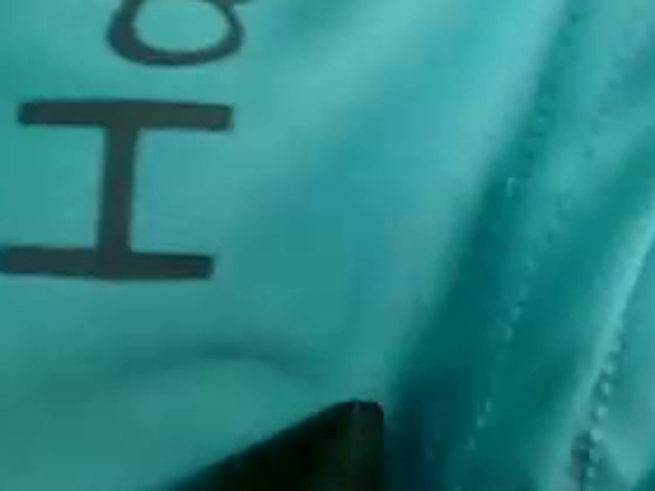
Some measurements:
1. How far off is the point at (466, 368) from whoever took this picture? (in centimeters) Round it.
12 centimeters.
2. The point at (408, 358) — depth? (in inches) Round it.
5 inches.
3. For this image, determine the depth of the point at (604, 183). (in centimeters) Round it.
12 centimeters.
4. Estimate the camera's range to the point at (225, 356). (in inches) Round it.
5 inches.
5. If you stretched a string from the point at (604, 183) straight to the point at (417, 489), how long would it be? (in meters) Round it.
0.04 meters.
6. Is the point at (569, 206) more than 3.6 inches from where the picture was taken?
Yes.
